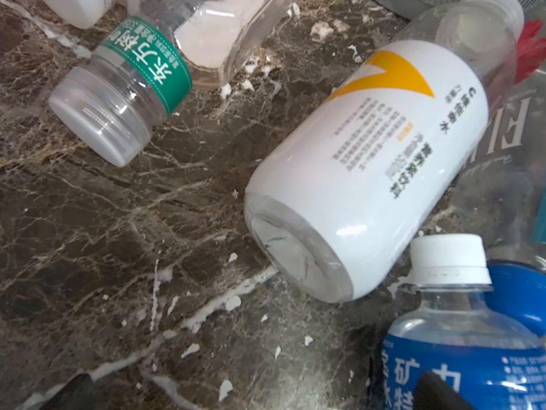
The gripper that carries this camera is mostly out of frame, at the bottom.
How do I reposition the tool tip sideways and up or down so it's aimed at the white-labelled bottle seen at <349, 185> in m?
Answer: Roughly 0.036 meters to the right and 0.035 meters up.
Left/right offset of the blue cap with respect to the end effector in m?
Answer: 0.122 meters to the right, more or less.
Please check if the fingers are aligned to the white-capped blue bottle seen at <452, 337> within 0.04 meters. True or false?
Answer: false
how much further does the gripper need to advance to be level with the white-capped blue bottle seen at <452, 337>
I need it in m.
Answer: Close to 0.035 meters.
How far forward of the tool tip is the blue cap, along the tool axis in m?
Answer: 0.055 meters more.
Estimate the camera's range to the white-labelled bottle seen at <349, 185>. I need it in m.
Answer: 0.123 meters, roughly.
